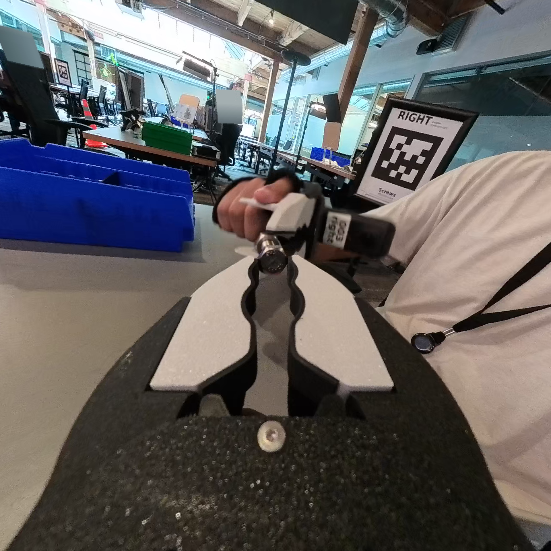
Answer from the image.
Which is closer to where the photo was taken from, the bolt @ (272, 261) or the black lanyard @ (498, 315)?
The closer one is the bolt.
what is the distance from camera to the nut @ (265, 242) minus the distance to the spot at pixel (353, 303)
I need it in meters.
Something like 0.046 metres.
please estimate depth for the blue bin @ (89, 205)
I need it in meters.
Approximately 0.325 metres.
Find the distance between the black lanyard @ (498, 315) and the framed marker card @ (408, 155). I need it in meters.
It's about 0.602 metres.
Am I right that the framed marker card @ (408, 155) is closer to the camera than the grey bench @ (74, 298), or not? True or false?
false
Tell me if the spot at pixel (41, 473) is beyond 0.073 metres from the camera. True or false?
true
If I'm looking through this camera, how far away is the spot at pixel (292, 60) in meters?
Looks like 2.969 metres.
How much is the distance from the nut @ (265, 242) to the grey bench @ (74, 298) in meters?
Estimated: 0.264 metres.
